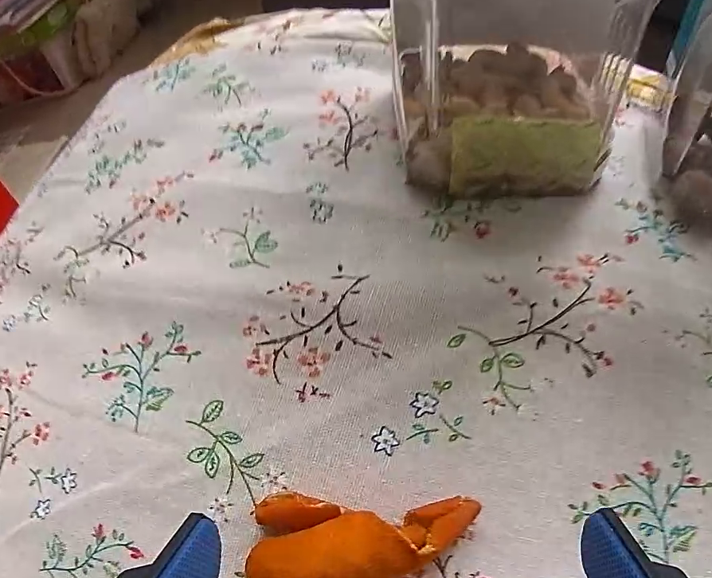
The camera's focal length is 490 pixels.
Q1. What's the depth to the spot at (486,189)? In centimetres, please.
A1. 20.5 centimetres

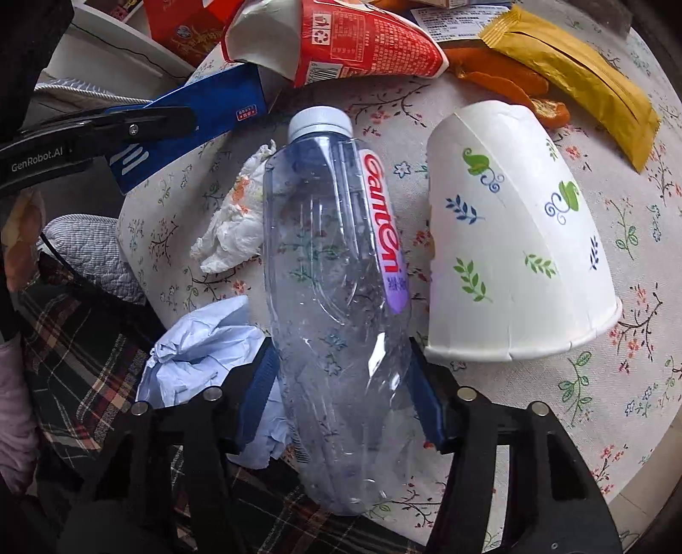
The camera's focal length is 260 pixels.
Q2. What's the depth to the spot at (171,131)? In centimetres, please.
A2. 8.2 centimetres

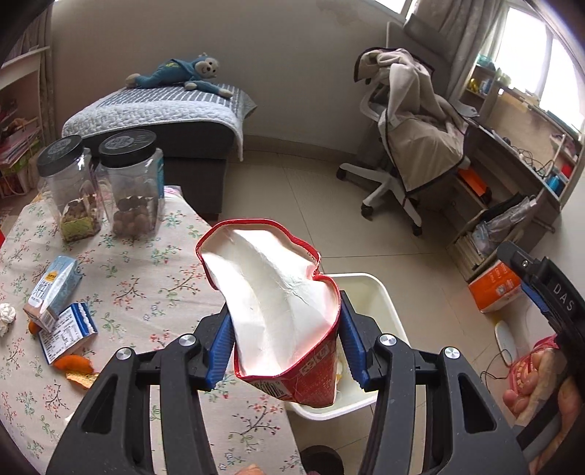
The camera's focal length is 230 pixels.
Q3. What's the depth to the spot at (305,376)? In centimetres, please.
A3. 9.0 centimetres

